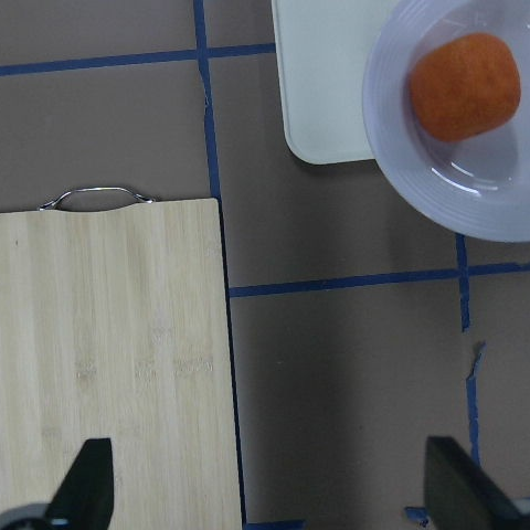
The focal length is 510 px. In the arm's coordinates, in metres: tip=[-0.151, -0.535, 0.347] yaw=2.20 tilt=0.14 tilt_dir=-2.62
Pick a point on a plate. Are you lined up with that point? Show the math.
Plate: at (500, 184)
Spot straight below the gripper: (235, 333)
Gap right in the image ≈ 0.205 m
Gap up in the image ≈ 0.123 m
Image right, in the arm's axes = (cos(yaw), sin(yaw)) = (cos(2.20), sin(2.20)) = (-0.589, 0.808)
Image up, in the arm's axes = (-sin(yaw), cos(yaw)) = (-0.808, -0.589)
Move = gap right · image right + gap up · image up = 0.205 · (-0.589, 0.808) + 0.123 · (-0.808, -0.589) = (-0.220, 0.093) m
Target = tip + move = (-0.151, -0.535) + (-0.220, 0.093) = (-0.371, -0.442) m
Length of the move = √((-0.220)² + 0.093²) = 0.239 m
Lined up (within 0.02 m)? 0.239 ≥ 0.02, so no
